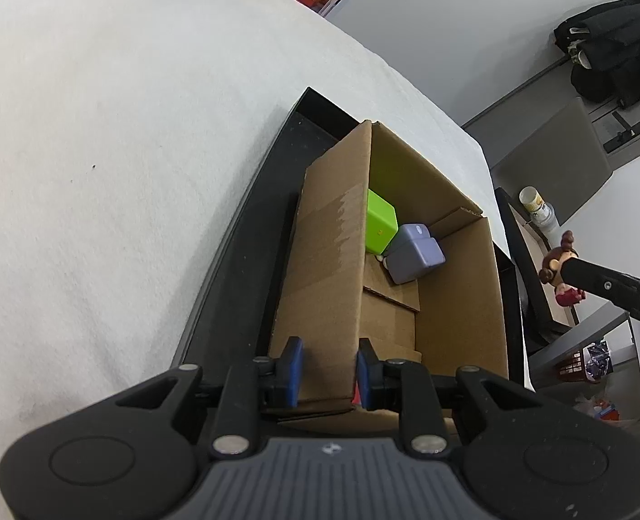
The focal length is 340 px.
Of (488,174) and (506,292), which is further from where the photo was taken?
(488,174)

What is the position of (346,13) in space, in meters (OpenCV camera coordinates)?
(0.117, -1.186, 1.315)

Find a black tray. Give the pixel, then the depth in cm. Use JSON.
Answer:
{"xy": [239, 253], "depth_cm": 24.5}

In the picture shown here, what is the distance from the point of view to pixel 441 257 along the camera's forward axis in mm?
308

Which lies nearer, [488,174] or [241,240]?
[241,240]

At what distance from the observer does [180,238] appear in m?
0.222

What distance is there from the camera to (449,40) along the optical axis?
1305 mm

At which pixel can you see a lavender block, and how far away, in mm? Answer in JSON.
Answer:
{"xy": [413, 260], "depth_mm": 294}

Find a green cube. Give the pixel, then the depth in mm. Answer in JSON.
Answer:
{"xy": [379, 228], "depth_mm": 273}

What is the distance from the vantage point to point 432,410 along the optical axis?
0.070 metres

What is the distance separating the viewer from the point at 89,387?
14.7 centimetres

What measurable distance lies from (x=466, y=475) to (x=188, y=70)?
1.237 ft

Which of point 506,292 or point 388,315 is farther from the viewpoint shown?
point 506,292

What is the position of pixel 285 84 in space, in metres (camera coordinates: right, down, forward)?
(-0.045, -0.220, 0.384)

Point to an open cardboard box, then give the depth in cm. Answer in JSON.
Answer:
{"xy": [334, 258], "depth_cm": 18.4}

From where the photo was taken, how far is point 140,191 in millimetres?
215

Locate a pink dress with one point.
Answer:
(569, 296)

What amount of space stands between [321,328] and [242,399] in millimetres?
91

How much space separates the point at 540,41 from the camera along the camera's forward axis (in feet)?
3.748

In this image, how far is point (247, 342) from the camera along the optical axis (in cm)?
22.1

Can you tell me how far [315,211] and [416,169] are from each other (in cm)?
10.4

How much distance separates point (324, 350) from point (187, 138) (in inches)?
8.35
